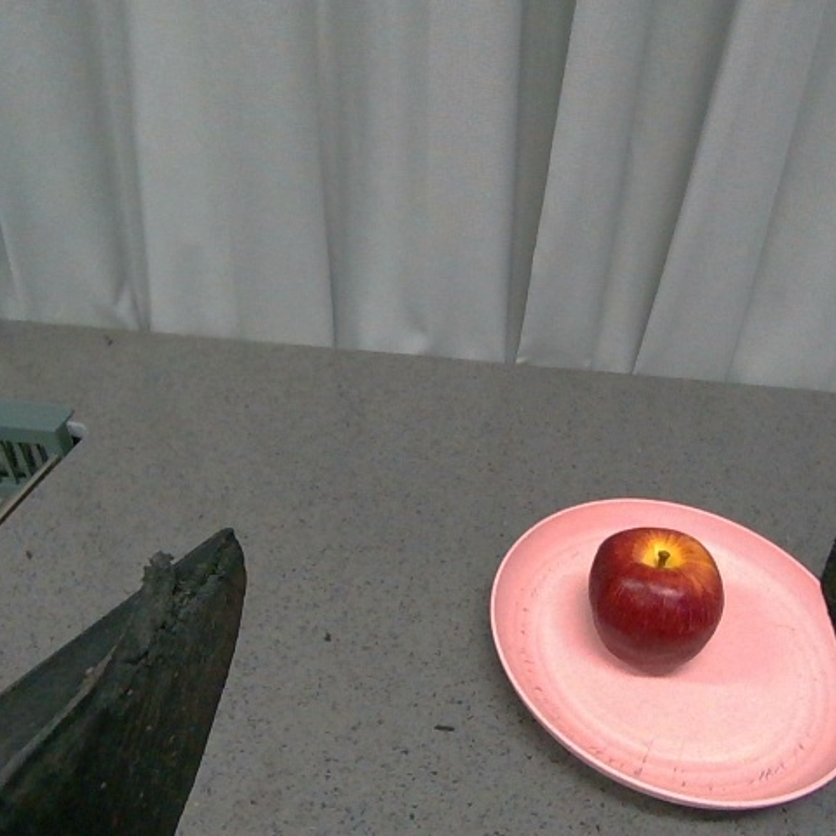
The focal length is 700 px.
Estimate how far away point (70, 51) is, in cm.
63.1
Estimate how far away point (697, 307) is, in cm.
69.8
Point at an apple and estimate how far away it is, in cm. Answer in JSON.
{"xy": [657, 591], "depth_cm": 38.5}
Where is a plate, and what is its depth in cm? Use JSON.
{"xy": [753, 723], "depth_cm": 39.6}
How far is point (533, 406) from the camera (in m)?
0.68
